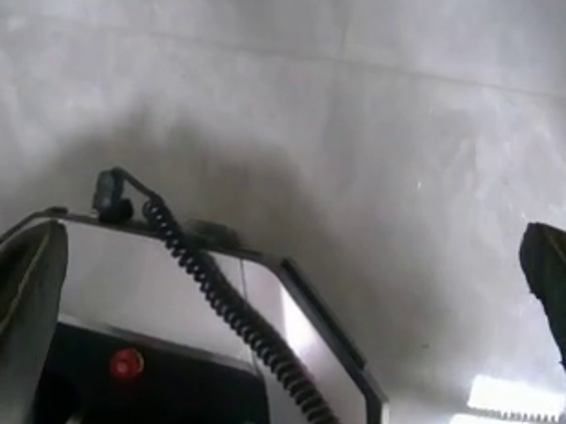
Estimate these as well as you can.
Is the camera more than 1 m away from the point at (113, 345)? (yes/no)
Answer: No.
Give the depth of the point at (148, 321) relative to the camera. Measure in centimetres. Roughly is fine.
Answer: 56 cm.
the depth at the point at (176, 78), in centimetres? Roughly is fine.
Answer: 77 cm.
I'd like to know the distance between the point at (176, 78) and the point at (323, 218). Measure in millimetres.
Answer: 258 mm.
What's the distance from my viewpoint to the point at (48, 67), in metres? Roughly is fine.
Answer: 0.81 m.
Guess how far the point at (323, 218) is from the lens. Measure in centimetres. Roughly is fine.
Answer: 74 cm.
